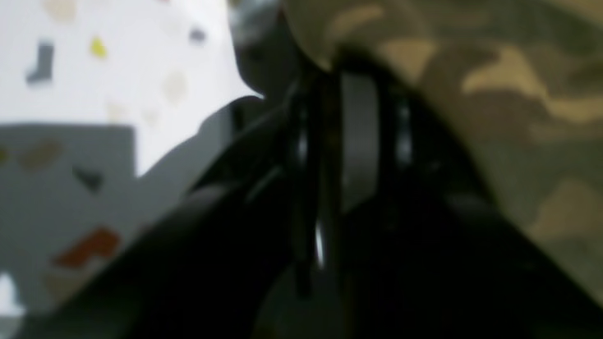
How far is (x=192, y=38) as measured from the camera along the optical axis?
0.15m

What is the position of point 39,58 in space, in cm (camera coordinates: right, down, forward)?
(-7.6, -3.3, 13.6)

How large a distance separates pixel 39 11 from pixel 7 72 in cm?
2.1

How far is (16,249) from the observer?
0.12 m

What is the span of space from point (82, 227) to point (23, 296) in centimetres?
2.1

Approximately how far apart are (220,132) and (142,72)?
0.03 metres

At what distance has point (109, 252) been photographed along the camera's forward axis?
0.13 metres

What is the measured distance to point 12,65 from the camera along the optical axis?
0.13m

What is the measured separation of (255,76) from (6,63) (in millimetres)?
70

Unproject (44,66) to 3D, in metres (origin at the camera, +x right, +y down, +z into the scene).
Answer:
(-0.074, -0.031, 0.135)

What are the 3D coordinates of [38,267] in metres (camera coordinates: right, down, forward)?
(-0.067, 0.025, 0.123)

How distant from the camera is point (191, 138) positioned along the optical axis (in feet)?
0.46

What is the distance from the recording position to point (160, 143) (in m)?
0.14

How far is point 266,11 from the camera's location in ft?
0.51

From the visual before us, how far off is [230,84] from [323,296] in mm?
72

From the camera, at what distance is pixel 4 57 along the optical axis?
0.438ft

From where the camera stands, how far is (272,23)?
0.15 m
